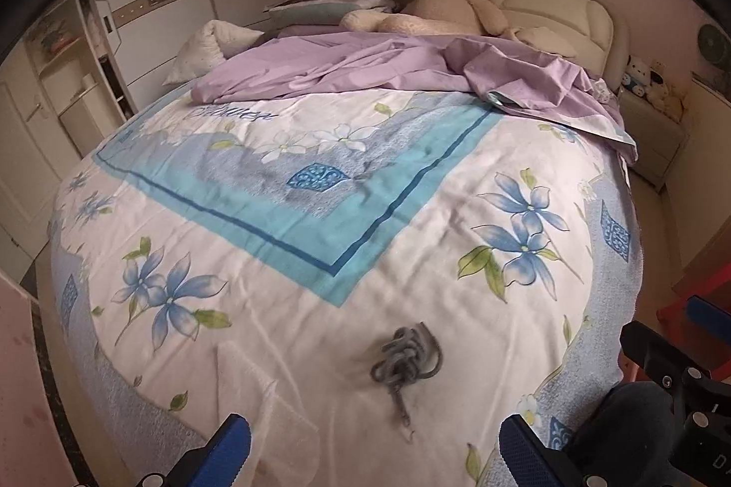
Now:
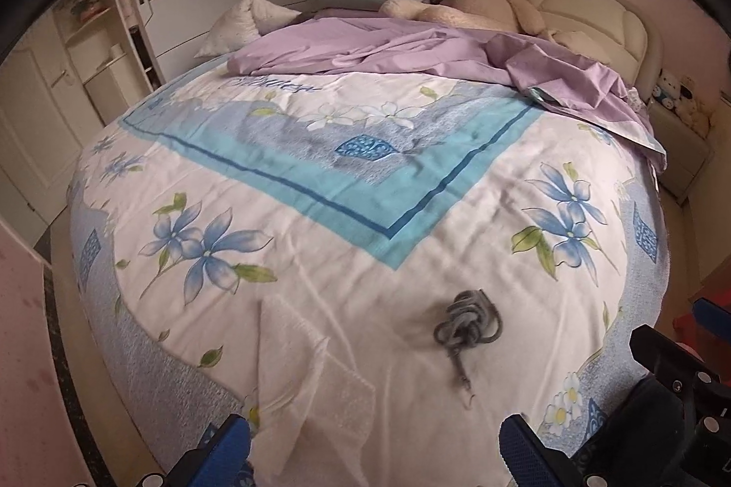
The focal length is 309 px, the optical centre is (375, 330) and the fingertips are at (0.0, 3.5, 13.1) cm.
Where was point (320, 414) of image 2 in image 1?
[271, 454]
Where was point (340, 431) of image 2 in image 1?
[289, 470]
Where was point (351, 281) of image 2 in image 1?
[297, 323]
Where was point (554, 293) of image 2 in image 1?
[503, 316]
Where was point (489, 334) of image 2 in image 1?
[428, 369]
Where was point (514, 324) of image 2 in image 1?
[457, 355]
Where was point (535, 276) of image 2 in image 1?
[481, 301]
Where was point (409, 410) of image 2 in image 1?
[353, 447]
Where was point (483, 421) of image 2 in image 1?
[426, 454]
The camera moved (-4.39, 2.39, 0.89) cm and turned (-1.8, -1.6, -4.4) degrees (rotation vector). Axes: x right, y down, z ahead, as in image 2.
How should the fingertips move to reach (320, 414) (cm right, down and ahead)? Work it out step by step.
Match in image 1: (271, 454)
Lens distortion: too large to triangulate
Depth by eye ≈ 22.5 cm
Right of the camera ≈ -4.2 cm
Down from the camera ≈ 6.3 cm
Offset = (right, down, depth) - fingertips = (-4.2, 6.3, 22.5) - (0.0, 3.5, 13.1) = (-4.2, 2.8, 9.4) cm
Would closing now pinch that exact spot? no
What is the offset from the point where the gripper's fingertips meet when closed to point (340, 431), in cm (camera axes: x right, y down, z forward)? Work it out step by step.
Match in image 1: (289, 470)
Lens distortion: too large to triangulate
Depth by eye ≈ 21.2 cm
Right of the camera ≈ -2.5 cm
Down from the camera ≈ 7.2 cm
Offset = (right, down, depth) - fingertips = (-2.5, 7.2, 21.2) - (0.0, 3.5, 13.1) = (-2.5, 3.7, 8.1) cm
Would closing now pinch that exact spot? no
